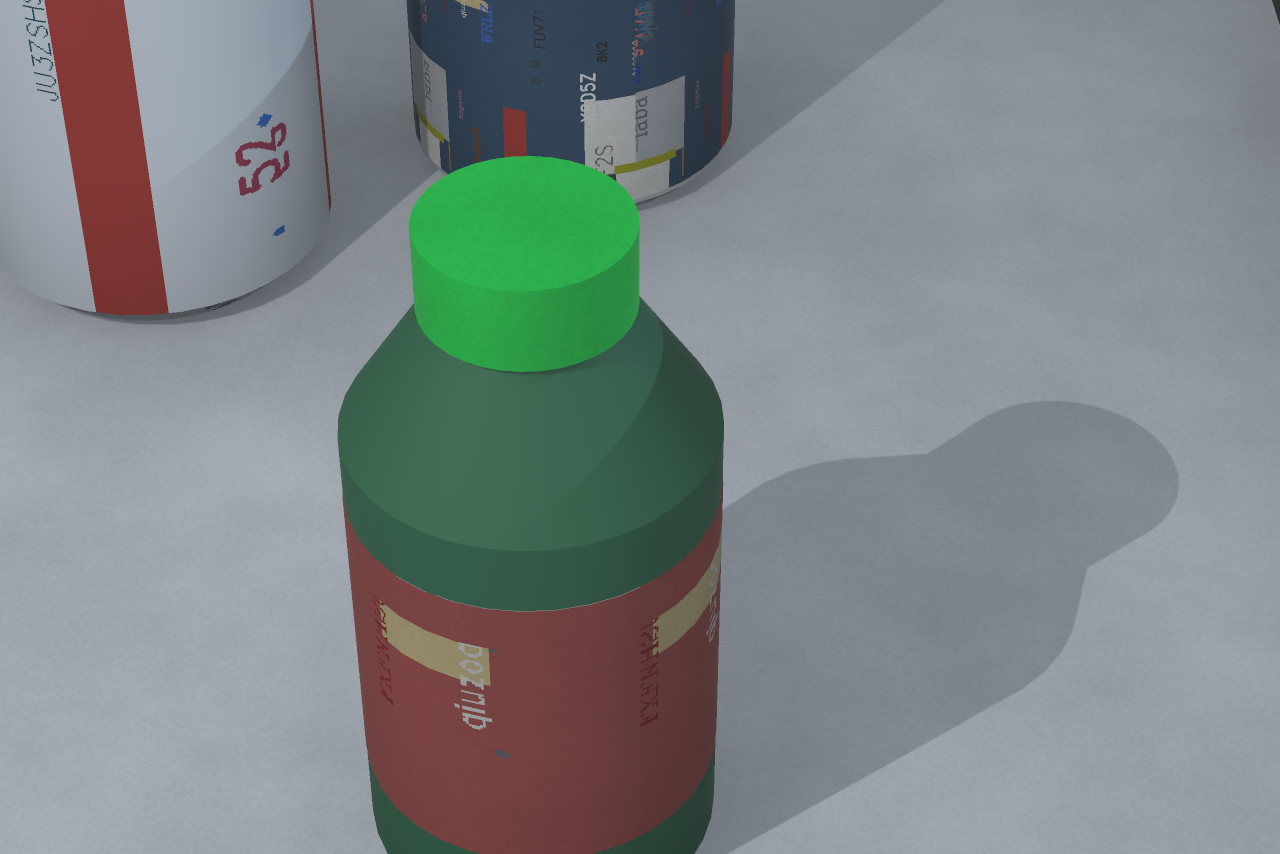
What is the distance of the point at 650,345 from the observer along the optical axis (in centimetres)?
35.5

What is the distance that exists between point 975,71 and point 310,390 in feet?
0.565

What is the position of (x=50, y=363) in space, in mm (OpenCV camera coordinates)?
(-110, -12, 499)

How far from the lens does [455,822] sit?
0.386 m

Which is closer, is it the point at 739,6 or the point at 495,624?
the point at 495,624

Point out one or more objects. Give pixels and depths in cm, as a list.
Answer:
- bottle [534,533]: 34.7 cm

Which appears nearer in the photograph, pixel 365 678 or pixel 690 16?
pixel 365 678

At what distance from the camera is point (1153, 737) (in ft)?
1.398

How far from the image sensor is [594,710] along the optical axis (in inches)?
14.52

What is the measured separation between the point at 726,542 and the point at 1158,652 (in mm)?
76

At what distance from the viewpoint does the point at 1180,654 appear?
0.440 m

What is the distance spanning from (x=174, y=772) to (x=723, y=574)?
0.099 meters

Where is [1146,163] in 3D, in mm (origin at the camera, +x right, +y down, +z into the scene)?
(105, -54, 549)

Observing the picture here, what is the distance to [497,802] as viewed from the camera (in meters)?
0.380

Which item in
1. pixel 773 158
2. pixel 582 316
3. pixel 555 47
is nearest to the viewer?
pixel 582 316

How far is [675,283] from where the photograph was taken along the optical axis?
0.518 metres

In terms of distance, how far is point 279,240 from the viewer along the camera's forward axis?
50.5 cm

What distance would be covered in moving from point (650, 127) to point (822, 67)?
70 millimetres
